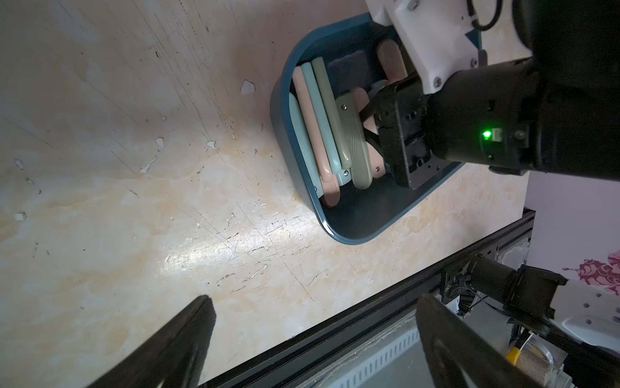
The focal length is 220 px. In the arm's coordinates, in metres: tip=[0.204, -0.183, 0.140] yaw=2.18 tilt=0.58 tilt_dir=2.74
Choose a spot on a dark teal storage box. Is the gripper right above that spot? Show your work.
Dark teal storage box: pixel (377, 198)
Going straight down, the gripper lands at: (245, 224)
Error right in the image ≈ 0.135 m
Error up in the image ≈ 0.015 m
Image right, in the arm's axes = (cos(yaw), sin(yaw)) = (cos(2.18), sin(2.18)) = (-0.572, 0.820)
Image up, in the arm's axes = (-sin(yaw), cos(yaw)) = (-0.820, -0.572)
Move = error right × image right + error up × image up = 0.135 × (-0.572, 0.820) + 0.015 × (-0.820, -0.572) = (-0.090, 0.102) m
New position = tip + move = (0.204, -0.183) + (-0.090, 0.102) = (0.114, -0.081) m
Length of the move = √((-0.090)² + 0.102²) = 0.136 m
Lined up (within 0.02 m)? 0.136 ≥ 0.02, so no
